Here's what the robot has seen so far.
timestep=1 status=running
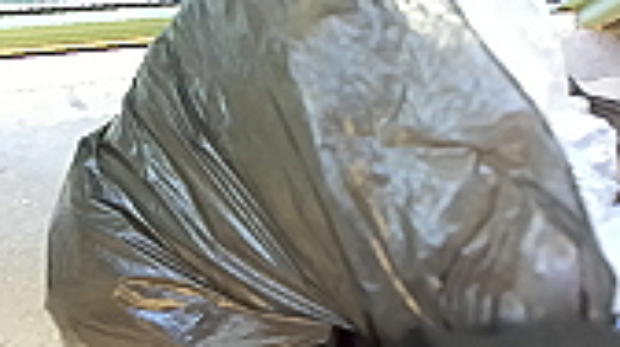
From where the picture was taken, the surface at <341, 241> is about 13 centimetres away.
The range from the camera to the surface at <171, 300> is 14 centimetres.
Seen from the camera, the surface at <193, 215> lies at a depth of 15 centimetres.
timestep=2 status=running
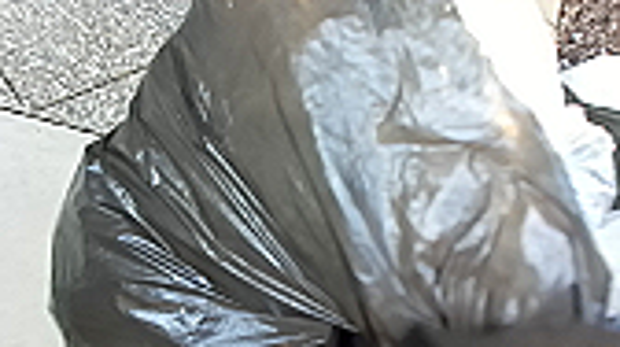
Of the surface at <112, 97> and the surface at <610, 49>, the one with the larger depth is the surface at <610, 49>.
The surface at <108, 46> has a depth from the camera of 72 centimetres.
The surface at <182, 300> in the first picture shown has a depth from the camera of 14 centimetres.
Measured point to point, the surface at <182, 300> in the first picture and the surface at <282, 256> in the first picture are 5 centimetres apart.
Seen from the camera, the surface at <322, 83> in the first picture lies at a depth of 13 centimetres.
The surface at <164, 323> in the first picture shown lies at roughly 14 centimetres from the camera.
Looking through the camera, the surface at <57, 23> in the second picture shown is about 72 centimetres away.
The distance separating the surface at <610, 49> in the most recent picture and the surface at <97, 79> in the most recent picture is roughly 190 centimetres.
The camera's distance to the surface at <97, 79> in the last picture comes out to 71 centimetres.
